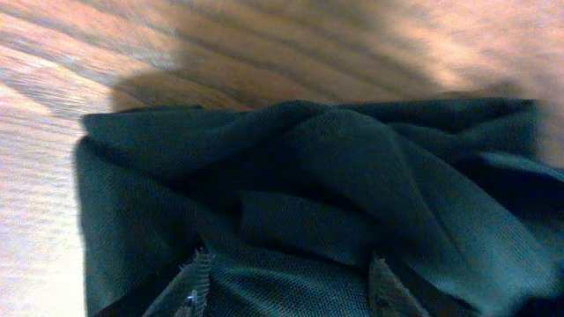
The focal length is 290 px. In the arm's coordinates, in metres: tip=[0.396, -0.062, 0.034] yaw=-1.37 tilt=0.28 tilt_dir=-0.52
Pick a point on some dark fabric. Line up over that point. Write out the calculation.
Dark fabric: at (300, 184)
Spot straight below the gripper: (281, 259)
Gap right in the image ≈ 0.012 m
Gap up in the image ≈ 0.019 m
Image right, in the arm's axes = (cos(yaw), sin(yaw)) = (cos(-1.37), sin(-1.37)) = (0.199, -0.980)
Image up, in the arm's axes = (-sin(yaw), cos(yaw)) = (0.980, 0.199)
Move = gap right × image right + gap up × image up = 0.012 × (0.199, -0.980) + 0.019 × (0.980, 0.199) = (0.021, -0.008) m
Target = tip + move = (0.396, -0.062) + (0.021, -0.008) = (0.417, -0.070) m
Length of the move = √(0.021² + (-0.008)²) = 0.022 m
Already lined up (within 0.02 m)? 0.022 ≥ 0.02, so no
